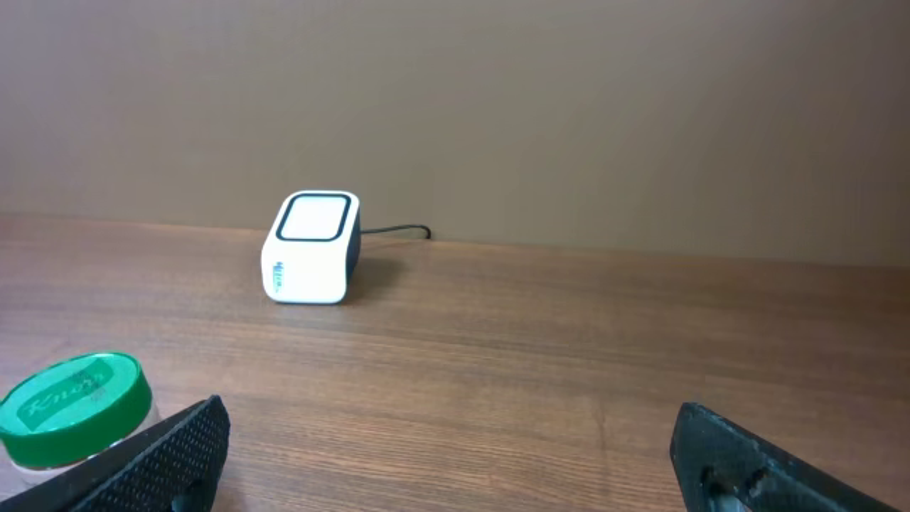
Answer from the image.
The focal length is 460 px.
[request] With col = int(2 * x / width), which index would the green lid get, column 0 or column 1?
[reply] column 0
[request] Scanning the photo from top to bottom, do you reach the white barcode scanner after the green lid?
[reply] no
[request] If an ultrasonic sensor beside the lens pinged both, which echo would return first: the white barcode scanner or the green lid?
[reply] the green lid
[request] If both were identical tools, which would look smaller to this wrist camera, the green lid or the white barcode scanner?
[reply] the white barcode scanner
[request] Approaching the white barcode scanner to sweep it apart from the green lid: come at it from the left or right, in camera terms?
[reply] left
[request] Starting from the middle of the photo, should the arm slide right or left to avoid the white barcode scanner?
[reply] right
